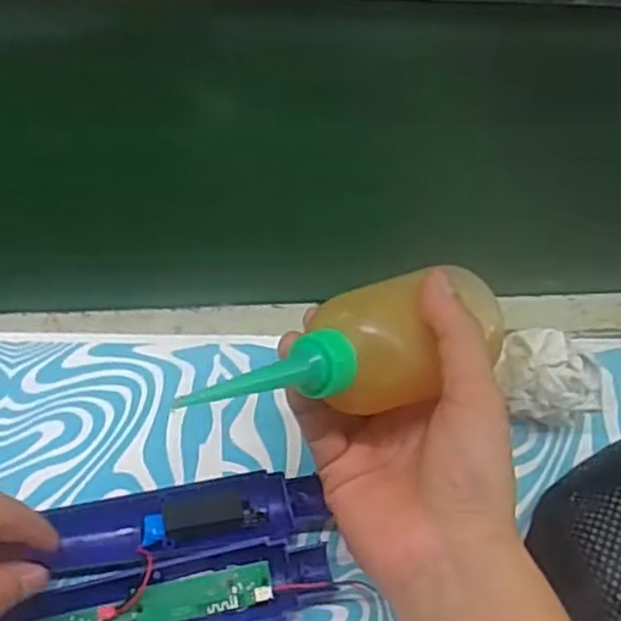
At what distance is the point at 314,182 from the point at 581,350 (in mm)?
490

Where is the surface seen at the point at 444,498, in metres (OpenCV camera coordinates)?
(0.057, 0.081, 0.323)

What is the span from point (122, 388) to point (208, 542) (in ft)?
0.390

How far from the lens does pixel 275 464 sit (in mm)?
424

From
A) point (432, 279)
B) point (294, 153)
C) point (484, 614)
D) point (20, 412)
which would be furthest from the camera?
point (294, 153)

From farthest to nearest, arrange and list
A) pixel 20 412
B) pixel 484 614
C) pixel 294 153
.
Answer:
pixel 294 153, pixel 20 412, pixel 484 614

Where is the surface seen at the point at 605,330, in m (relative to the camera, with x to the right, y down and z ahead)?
(0.196, 0.015, 0.531)

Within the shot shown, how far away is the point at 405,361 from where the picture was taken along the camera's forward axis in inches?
13.89

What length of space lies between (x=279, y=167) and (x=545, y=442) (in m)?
0.499

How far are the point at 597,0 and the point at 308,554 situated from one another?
2.257 feet

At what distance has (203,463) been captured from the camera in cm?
41.7

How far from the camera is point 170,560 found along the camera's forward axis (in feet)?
1.187

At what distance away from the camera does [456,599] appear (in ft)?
1.012

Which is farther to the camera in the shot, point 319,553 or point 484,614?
point 319,553

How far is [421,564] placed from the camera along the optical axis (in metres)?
0.321

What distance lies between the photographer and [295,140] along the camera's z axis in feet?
2.834

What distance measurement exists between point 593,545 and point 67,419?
0.949ft

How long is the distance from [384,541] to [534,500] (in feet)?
0.444

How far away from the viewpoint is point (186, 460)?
417mm

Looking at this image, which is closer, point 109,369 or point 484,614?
point 484,614

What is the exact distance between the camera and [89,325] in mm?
474

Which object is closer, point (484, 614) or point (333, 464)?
point (484, 614)

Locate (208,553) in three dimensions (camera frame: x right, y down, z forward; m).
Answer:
(-0.051, 0.122, 0.367)
